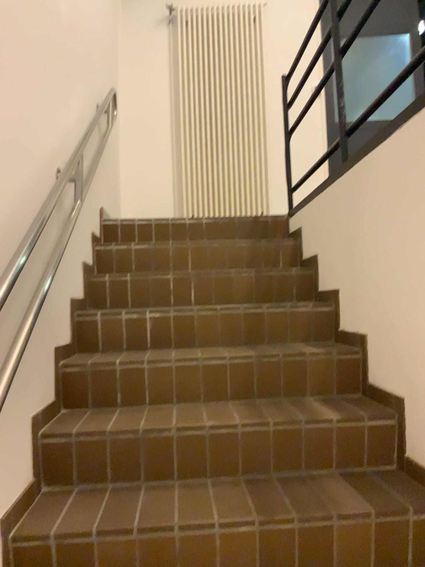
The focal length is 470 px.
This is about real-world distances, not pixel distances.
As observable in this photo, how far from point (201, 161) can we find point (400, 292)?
2.92m

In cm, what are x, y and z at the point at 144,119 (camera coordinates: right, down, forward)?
(-61, -142, 425)

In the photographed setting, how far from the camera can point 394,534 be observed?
1276 mm

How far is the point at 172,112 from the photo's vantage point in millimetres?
4219

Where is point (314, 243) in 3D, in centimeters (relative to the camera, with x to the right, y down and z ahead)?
(54, -18, 246)

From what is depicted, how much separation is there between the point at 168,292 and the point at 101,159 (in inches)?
72.0

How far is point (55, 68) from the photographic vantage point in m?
1.88

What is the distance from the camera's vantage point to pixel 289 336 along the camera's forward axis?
2109mm

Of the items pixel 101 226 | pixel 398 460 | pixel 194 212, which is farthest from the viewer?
pixel 194 212

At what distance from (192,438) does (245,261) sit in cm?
133

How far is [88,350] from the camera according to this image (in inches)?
80.9

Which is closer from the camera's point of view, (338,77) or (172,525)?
(172,525)

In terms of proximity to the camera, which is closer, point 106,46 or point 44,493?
point 44,493

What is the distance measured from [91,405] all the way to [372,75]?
4158mm

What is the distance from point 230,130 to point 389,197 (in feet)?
9.19

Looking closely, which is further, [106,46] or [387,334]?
[106,46]

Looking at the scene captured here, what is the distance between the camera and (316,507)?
1330 mm

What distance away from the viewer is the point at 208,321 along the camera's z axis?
213 centimetres

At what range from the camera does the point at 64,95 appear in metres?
2.04

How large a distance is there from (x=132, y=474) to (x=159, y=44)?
3906 mm

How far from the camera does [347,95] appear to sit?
14.5ft

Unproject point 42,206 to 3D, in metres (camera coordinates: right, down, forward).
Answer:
(-0.60, -0.25, 1.67)

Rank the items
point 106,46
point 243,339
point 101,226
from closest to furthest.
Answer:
point 243,339 < point 101,226 < point 106,46
